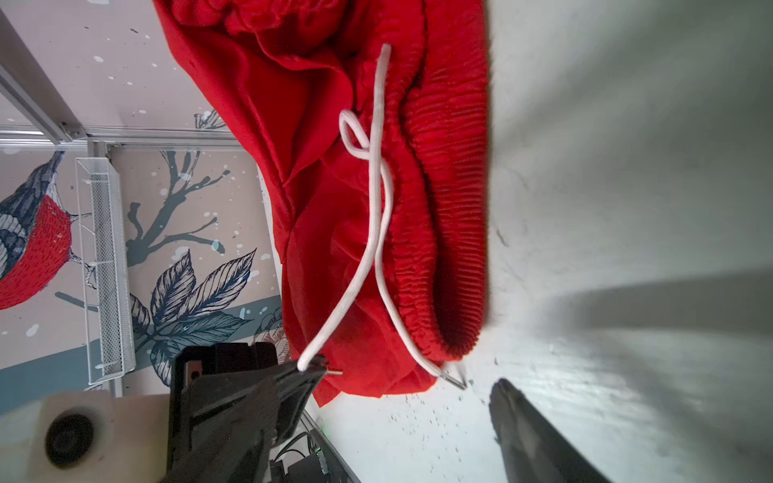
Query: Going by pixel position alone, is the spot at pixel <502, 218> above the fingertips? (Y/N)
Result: Y
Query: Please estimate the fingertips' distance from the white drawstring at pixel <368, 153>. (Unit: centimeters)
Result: About 10.7 centimeters
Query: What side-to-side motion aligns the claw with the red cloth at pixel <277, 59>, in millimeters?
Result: Left: 53 millimeters
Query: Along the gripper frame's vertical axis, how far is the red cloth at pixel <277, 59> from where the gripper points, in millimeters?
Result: Up: 101 millimeters
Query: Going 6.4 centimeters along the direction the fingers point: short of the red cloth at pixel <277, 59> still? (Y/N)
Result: Y
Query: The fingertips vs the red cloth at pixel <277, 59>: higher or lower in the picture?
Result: Lower
